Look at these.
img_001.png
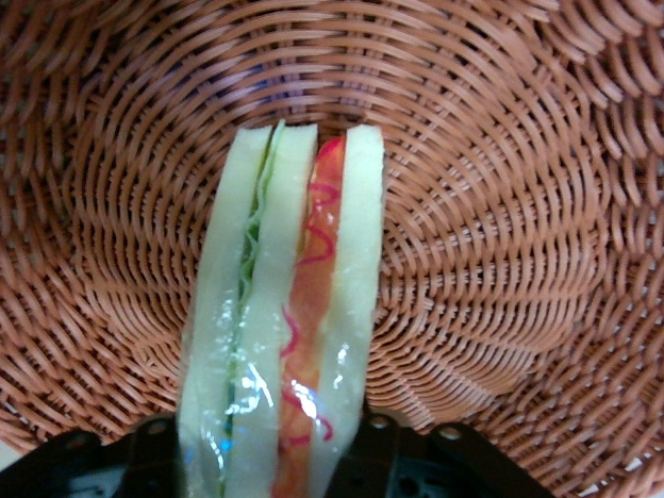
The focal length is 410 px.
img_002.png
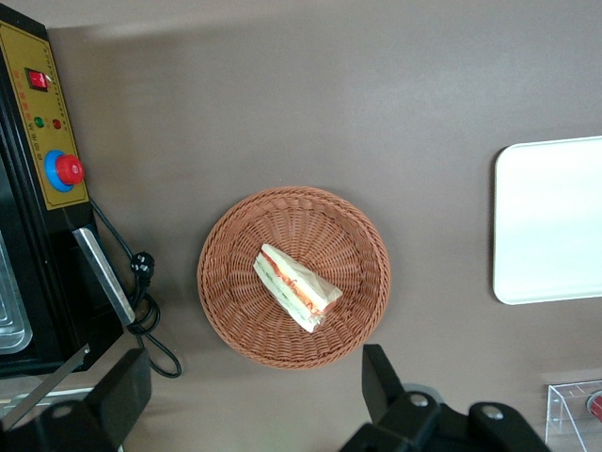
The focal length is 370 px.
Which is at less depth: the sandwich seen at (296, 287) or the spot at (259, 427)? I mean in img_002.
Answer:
The sandwich seen at (296, 287)
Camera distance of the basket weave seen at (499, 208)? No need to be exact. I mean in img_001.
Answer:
15cm
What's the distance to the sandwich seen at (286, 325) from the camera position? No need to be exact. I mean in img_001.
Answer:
11cm
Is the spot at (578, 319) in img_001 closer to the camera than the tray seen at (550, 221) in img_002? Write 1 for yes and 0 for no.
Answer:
1
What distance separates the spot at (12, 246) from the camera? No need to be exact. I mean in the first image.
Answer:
15cm
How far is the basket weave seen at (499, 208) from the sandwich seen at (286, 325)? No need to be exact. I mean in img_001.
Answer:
9cm
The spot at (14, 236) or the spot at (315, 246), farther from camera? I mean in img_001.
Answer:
The spot at (14, 236)
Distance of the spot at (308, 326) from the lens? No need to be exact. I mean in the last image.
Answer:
50cm
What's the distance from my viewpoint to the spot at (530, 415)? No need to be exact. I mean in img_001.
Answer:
19cm
